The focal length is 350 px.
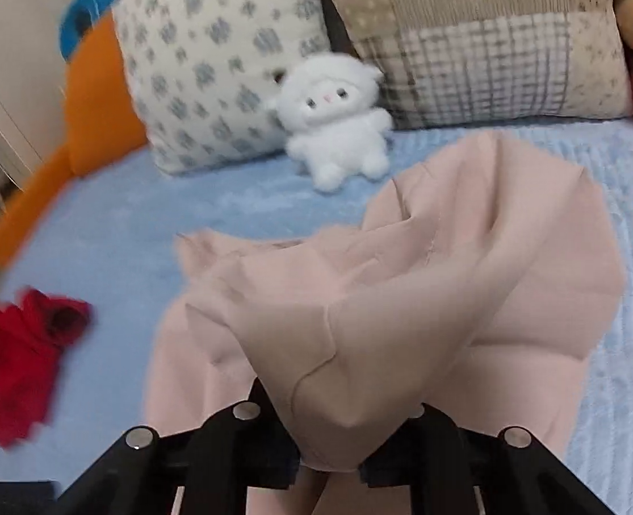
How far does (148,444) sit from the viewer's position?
0.066 meters

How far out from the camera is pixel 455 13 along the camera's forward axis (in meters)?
0.268

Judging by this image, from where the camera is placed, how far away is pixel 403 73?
35.0 centimetres

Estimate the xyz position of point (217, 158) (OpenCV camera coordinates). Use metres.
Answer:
(-0.148, -0.146, 0.497)

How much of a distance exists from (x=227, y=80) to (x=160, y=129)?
166 millimetres

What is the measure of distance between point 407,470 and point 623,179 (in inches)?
12.87

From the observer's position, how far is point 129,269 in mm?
418

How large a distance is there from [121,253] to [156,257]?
0.094 m

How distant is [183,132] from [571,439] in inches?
22.42

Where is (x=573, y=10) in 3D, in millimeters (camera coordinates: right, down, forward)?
(253, -247, 212)

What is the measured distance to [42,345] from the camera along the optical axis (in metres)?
0.368

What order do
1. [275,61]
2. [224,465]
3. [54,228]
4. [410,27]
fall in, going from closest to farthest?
[224,465] < [410,27] < [275,61] < [54,228]

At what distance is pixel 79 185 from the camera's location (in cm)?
76.7

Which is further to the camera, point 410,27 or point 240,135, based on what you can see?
point 240,135

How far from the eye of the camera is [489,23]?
0.261m

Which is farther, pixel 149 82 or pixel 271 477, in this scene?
pixel 149 82

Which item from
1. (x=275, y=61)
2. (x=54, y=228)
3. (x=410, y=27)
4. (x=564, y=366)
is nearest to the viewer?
(x=564, y=366)

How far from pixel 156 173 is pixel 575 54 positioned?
25.56 inches

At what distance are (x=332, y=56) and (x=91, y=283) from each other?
0.442 meters

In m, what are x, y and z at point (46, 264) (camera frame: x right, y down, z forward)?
(-0.540, 0.015, 0.552)

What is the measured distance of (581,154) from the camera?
26.1cm

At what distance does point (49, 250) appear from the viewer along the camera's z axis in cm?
58.9

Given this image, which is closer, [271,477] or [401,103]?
[271,477]
